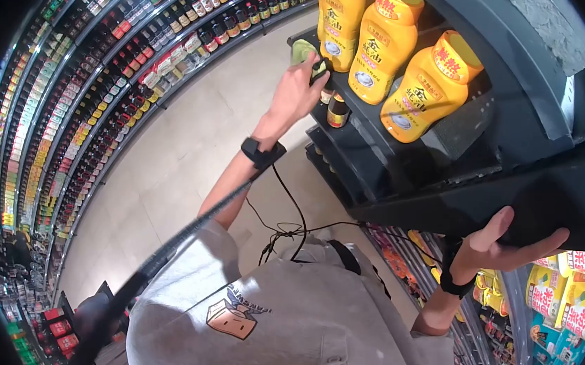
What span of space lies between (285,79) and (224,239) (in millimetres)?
291

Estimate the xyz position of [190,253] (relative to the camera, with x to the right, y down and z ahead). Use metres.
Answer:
(-0.149, 0.100, 0.274)

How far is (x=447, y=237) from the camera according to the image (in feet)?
0.840

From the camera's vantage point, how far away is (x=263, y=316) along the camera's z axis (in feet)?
0.726

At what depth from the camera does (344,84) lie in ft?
1.196

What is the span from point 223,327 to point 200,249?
0.446 feet

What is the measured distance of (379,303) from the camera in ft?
1.070

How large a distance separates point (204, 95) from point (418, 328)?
2079 millimetres

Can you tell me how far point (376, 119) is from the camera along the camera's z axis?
34.8cm

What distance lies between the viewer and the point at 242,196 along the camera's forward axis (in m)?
0.393

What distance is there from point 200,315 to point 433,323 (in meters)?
0.364

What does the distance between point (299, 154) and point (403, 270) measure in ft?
3.672

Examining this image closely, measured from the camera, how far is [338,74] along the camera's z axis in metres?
0.369

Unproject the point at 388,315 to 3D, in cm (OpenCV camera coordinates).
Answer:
(16.3, 22.7, 29.0)

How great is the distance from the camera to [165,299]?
17.6cm

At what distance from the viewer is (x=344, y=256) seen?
1.703 ft

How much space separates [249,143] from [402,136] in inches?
9.97

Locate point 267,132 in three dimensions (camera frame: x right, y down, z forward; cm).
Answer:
(-3.9, -7.9, 33.5)
